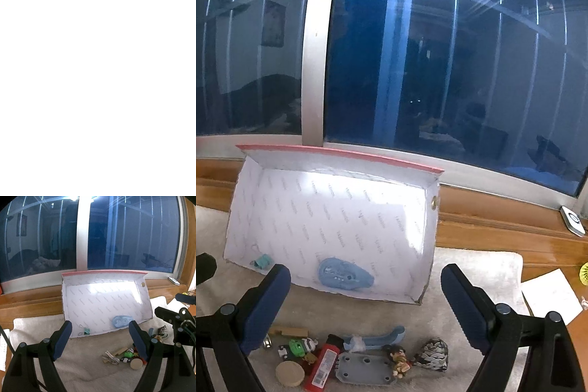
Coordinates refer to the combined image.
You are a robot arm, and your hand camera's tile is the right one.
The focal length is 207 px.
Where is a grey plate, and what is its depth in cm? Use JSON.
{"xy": [365, 370], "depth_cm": 17.3}
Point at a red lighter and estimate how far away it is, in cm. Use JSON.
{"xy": [322, 370], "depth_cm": 16.1}
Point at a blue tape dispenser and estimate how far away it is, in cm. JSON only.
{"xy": [344, 278], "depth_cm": 26.2}
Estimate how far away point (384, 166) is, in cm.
24.3
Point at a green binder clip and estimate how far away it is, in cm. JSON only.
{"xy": [263, 261], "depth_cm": 26.6}
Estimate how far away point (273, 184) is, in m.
0.306
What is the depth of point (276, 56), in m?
0.282
